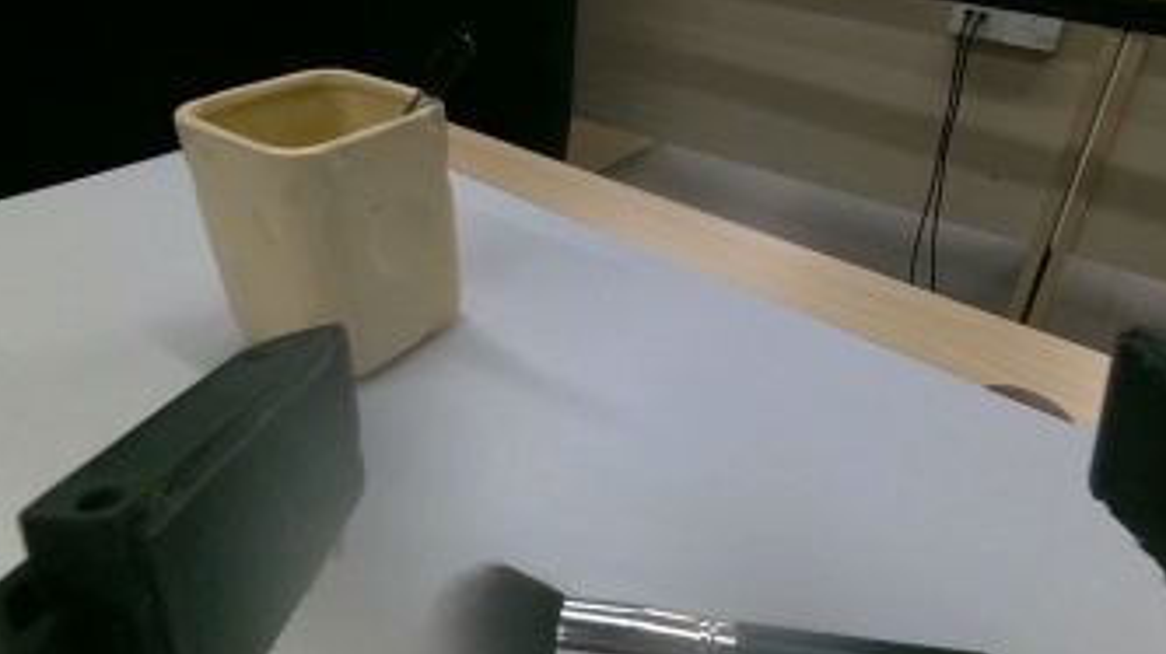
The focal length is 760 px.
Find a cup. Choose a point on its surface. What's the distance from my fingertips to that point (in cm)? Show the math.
Where the fingertips would meet: pixel (717, 343), depth ~ 11.2 cm
Cup: pixel (327, 204), depth ~ 27.6 cm
Ahead = object depth - fingertip depth = 27.6 - 11.2 = 16.4 cm
Right of the fingertips ~ -12.9 cm
Down from the fingertips ~ -4.1 cm
Straight-line distance = sqrt(ahead**2 + right**2 + down**2) = sqrt(16.4**2 + (-12.9)**2 + (-4.1)**2) = 21.3 cm
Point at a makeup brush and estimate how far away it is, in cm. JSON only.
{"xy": [723, 648], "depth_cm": 21.4}
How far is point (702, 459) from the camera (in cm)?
29.7
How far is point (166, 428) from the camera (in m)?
0.061
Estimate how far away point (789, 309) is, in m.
0.391
